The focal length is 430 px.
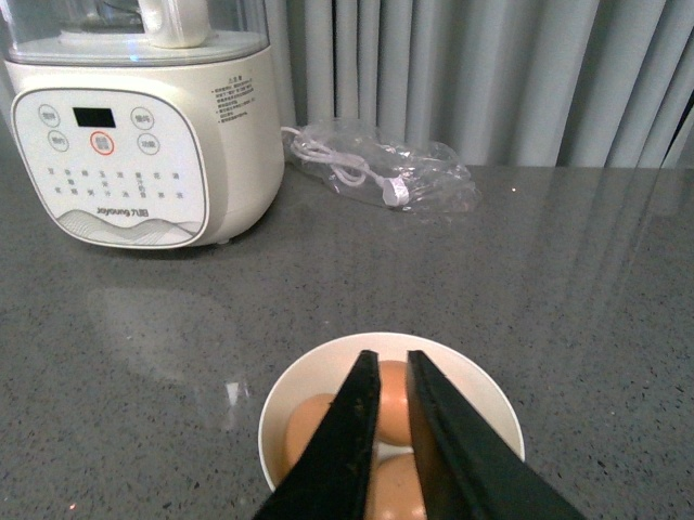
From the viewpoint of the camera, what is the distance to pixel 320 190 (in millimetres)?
544

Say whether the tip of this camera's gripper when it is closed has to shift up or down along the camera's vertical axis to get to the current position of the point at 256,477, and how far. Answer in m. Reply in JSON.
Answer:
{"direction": "down", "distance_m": 0.086}

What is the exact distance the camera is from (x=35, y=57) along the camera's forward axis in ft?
1.02

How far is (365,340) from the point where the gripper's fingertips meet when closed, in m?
0.14

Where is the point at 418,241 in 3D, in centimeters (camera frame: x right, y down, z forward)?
(6.9, -2.4, 42.9)

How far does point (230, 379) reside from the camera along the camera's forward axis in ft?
0.90

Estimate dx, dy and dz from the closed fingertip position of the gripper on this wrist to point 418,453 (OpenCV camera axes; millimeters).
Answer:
(6, 16, -12)

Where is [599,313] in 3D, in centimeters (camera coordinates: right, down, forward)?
(19.2, 3.7, 32.8)

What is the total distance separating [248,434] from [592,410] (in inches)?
7.87

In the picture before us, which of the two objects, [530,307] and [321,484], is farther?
[530,307]

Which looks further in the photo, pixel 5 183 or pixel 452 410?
pixel 5 183

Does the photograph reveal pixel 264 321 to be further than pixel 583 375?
Yes

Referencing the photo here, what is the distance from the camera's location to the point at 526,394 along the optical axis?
26.3 centimetres

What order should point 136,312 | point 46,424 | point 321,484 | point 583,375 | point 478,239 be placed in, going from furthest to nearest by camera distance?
point 478,239
point 136,312
point 583,375
point 46,424
point 321,484

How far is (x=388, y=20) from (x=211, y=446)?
501 millimetres

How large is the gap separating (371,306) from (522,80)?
42.8cm

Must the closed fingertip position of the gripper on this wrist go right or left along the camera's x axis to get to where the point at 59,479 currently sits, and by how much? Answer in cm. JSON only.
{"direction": "left", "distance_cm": 15.5}

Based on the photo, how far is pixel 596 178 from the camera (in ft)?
1.87

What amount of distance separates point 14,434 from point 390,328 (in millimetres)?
237

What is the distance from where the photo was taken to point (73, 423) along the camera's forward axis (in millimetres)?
247

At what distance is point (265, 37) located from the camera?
41.3cm

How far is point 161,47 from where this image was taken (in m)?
0.33

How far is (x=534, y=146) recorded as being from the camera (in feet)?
2.00

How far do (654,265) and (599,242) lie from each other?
0.174 ft

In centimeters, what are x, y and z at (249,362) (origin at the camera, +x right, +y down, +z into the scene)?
(-6.5, 6.5, 28.8)

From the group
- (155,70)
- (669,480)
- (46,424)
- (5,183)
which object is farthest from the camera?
(5,183)

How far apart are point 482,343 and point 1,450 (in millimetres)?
294
